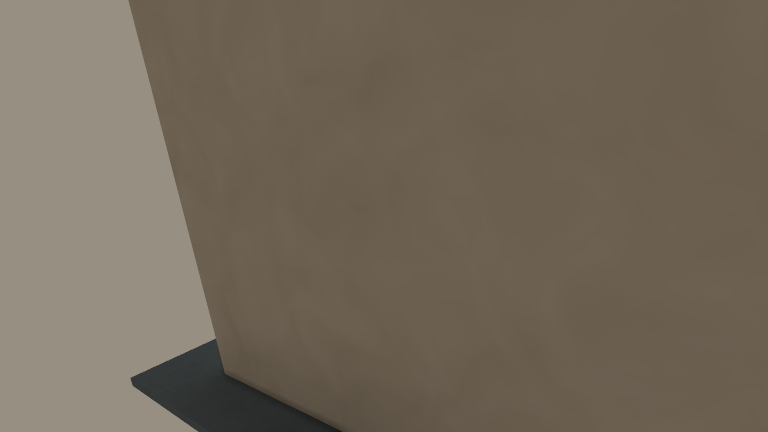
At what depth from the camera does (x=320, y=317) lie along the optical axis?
7.024 ft

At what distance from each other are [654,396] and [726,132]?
1.977 ft

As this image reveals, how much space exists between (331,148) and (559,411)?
102.9 cm

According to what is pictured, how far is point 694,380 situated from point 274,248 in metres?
1.552

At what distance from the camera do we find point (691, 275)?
1111 mm

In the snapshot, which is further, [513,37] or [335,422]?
[335,422]

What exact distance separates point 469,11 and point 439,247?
637 millimetres

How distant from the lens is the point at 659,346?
1199mm

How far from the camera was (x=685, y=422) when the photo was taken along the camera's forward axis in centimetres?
120.4

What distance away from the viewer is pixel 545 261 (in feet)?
4.416

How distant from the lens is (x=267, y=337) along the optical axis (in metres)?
2.505

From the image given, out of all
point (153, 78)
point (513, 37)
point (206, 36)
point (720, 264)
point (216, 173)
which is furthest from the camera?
point (153, 78)

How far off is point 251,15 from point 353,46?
0.526 metres

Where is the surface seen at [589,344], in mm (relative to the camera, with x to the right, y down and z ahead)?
(489, 306, 1322)

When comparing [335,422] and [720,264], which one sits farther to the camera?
[335,422]

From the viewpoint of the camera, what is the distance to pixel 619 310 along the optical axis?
1243 millimetres

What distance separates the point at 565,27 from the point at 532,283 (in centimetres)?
60.8

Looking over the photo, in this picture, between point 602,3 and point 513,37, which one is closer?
point 602,3

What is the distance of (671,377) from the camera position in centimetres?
119.9

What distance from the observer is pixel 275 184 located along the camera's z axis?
2111 millimetres

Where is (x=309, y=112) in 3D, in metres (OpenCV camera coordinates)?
(-0.247, -0.343, 1.842)

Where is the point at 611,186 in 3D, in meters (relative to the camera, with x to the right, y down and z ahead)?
(0.482, -0.063, 1.178)

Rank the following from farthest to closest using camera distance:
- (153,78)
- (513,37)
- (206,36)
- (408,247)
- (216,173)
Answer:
(153,78), (216,173), (206,36), (408,247), (513,37)
